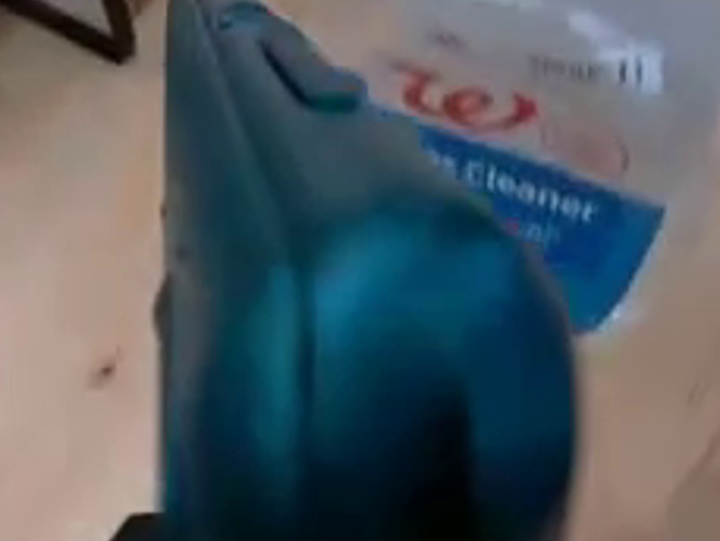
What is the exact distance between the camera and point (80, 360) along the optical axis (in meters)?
0.355

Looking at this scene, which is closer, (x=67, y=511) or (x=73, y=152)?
(x=67, y=511)

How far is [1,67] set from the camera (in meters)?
0.424

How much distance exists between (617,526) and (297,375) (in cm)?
30.0

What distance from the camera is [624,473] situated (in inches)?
13.23

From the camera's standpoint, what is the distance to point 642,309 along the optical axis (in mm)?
365

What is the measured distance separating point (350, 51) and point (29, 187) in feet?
0.450

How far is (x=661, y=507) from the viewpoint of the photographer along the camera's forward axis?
0.331 metres

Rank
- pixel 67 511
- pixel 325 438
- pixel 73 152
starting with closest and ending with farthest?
1. pixel 325 438
2. pixel 67 511
3. pixel 73 152

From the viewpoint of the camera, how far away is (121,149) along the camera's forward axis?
401 millimetres

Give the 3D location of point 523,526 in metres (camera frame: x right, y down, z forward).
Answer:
(0.008, 0.012, 0.051)

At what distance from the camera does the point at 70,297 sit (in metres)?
0.368

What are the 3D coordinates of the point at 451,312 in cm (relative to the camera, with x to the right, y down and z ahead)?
(0.4, 0.2, 5.0)

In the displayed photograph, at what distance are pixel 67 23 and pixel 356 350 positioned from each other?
1.368 feet

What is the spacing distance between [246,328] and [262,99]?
1.08 inches

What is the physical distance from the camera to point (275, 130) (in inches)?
2.63

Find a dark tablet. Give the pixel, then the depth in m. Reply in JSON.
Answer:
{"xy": [347, 413], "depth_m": 0.048}

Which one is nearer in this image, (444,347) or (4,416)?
(444,347)
